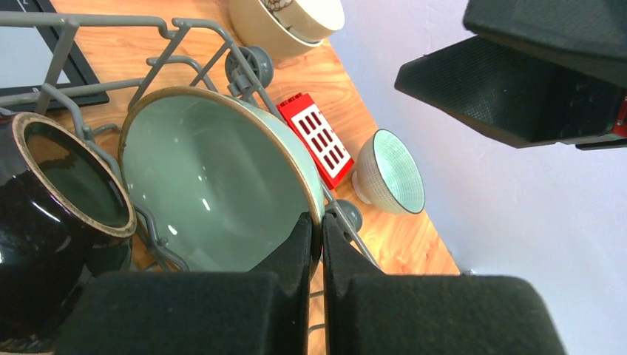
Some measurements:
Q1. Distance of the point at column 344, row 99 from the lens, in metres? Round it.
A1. About 0.49 metres

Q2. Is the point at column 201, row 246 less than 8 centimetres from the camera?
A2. Nope

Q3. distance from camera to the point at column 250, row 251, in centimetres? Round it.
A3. About 18 centimetres

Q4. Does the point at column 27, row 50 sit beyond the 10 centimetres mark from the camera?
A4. Yep

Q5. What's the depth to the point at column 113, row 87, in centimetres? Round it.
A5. About 19 centimetres

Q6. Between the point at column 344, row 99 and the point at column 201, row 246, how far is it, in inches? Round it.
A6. About 14 inches

